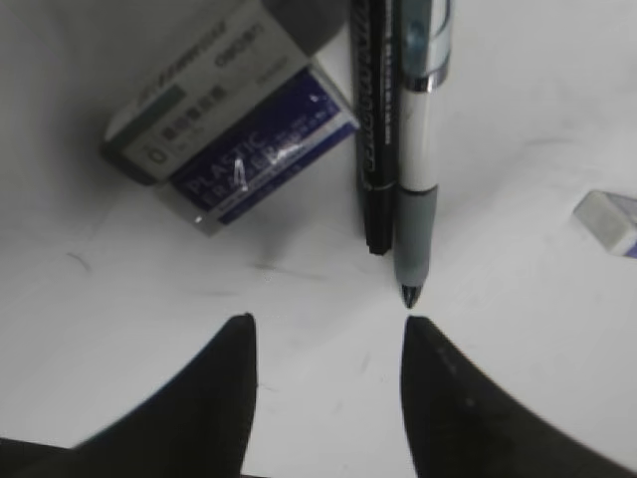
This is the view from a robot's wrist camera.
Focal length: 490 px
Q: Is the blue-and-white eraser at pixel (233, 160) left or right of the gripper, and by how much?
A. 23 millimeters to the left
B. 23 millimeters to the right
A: A.
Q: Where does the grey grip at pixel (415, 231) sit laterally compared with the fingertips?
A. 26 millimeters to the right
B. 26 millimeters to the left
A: A.
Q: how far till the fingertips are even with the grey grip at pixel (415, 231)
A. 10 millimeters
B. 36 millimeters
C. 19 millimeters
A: B.
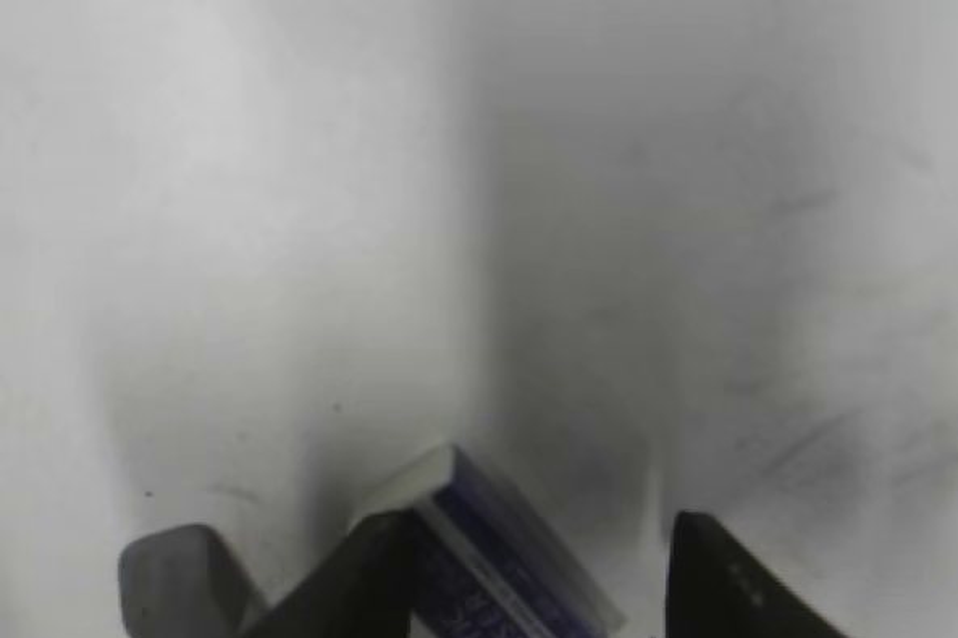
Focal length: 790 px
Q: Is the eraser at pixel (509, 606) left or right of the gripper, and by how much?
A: 4 millimeters to the left
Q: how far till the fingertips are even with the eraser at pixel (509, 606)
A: 6 millimeters
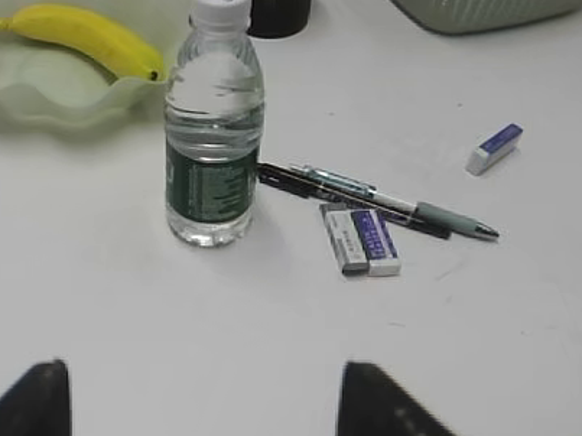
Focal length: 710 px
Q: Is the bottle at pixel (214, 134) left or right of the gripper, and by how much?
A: 11 millimeters to the right
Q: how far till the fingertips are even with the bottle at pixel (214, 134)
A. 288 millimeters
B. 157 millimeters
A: A.
